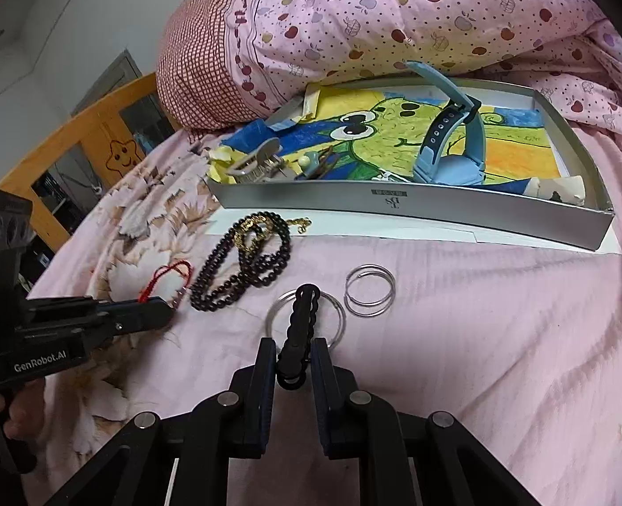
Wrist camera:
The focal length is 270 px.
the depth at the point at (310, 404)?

The camera is 11.5 cm from the point at (310, 404).

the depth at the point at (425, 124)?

The camera is 26.2 cm from the point at (425, 124).

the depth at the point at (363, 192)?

The camera is 17.9 cm from the point at (363, 192).

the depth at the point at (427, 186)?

The camera is 15.2 cm from the point at (427, 186).

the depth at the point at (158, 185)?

The camera is 36.0 cm from the point at (158, 185).

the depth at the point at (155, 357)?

The camera is 15.8 cm from the point at (155, 357).

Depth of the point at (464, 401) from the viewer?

Maybe 9.2 cm.

